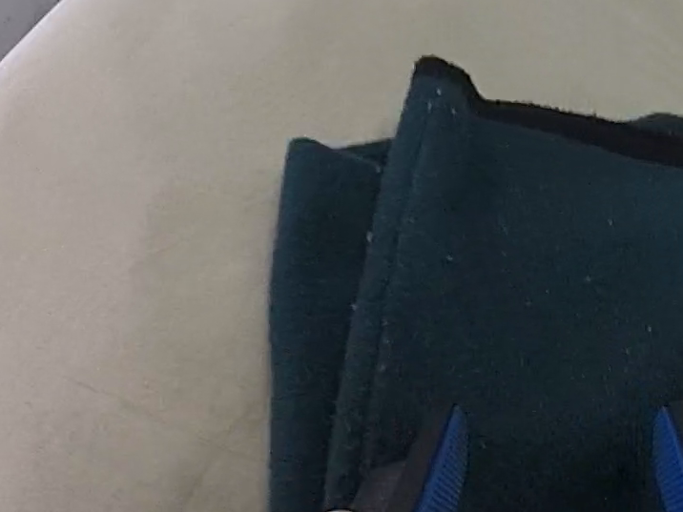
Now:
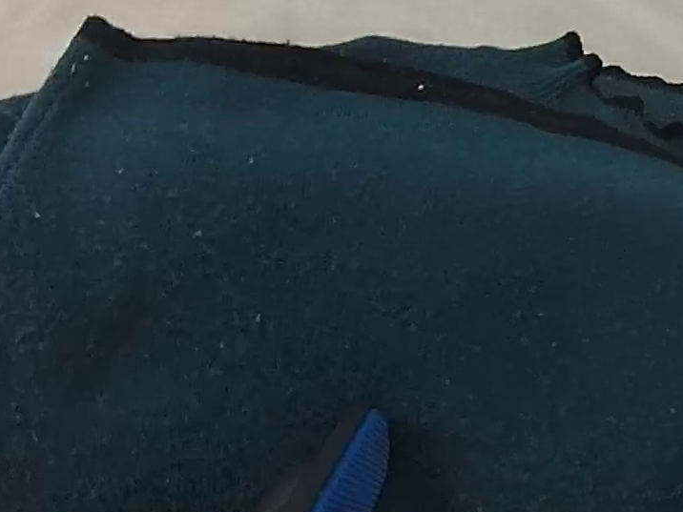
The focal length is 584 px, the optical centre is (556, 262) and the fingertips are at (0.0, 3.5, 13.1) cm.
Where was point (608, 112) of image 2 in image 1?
out of view
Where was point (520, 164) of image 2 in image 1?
out of view
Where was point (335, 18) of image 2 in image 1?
[615, 90]
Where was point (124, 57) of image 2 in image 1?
[480, 115]
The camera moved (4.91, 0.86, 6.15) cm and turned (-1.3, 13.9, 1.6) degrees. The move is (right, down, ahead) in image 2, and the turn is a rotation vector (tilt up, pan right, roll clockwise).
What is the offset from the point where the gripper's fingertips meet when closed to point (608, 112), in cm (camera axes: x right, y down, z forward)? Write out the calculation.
Same point in image 1: out of view, so can't triangulate
Depth by eye ~ 22.8 cm
Right of the camera ~ 2.1 cm
Down from the camera ~ -6.0 cm
From the fingertips = (right, down, depth) - fingertips = (2.1, -6.0, 22.8) - (0.0, 3.5, 13.1) = (2.1, -9.5, 9.7) cm
Between the fingers? no
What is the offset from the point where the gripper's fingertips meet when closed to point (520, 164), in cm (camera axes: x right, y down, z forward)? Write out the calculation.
Same point in image 1: out of view, so can't triangulate
Depth by eye ~ 16.8 cm
Right of the camera = (x - centre x) * depth / focal length = (520 - 556) * 16.8 / 584 = -1.0 cm
Down from the camera = (y - centre y) * depth / focal length = (164 - 262) * 16.8 / 584 = -2.8 cm
From the fingertips = (right, down, depth) - fingertips = (-1.0, -2.8, 16.8) - (0.0, 3.5, 13.1) = (-1.0, -6.3, 3.7) cm
Between the fingers? no
